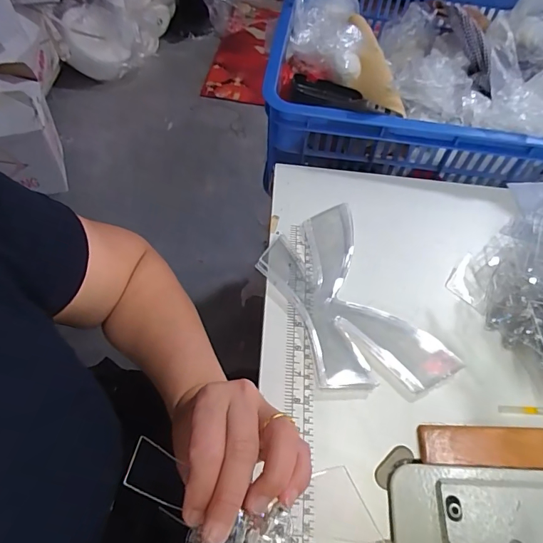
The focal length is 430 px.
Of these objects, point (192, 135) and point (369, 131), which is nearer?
point (369, 131)

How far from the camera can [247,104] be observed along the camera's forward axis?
175.2 centimetres

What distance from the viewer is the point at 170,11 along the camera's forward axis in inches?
73.28

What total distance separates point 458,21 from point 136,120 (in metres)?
1.33

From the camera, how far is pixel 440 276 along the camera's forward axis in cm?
47.9

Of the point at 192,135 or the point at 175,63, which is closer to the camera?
the point at 192,135

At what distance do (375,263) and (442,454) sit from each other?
0.667ft

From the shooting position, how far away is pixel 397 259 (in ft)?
1.60

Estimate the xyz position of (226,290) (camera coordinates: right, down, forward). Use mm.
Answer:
(-135, 57, 1296)

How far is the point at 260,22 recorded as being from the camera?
79.79 inches

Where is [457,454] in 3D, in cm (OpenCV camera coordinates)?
(16.0, 15.8, 37.0)

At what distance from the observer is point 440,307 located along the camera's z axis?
45.9 cm

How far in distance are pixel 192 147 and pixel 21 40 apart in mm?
613

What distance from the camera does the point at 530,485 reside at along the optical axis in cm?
34.8

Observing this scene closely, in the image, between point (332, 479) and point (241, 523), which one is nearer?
point (241, 523)

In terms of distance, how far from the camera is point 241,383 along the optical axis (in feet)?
0.92

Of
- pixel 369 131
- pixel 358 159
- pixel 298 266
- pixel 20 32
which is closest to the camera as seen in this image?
pixel 298 266

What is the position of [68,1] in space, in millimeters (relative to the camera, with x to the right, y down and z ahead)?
(-809, -1077, 1712)

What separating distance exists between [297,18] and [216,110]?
3.746 ft

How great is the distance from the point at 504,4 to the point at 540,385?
65.5 centimetres

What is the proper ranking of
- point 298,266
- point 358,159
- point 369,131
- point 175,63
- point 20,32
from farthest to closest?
point 175,63, point 20,32, point 358,159, point 369,131, point 298,266

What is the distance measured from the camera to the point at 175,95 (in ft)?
5.93

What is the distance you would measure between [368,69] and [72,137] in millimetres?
1320
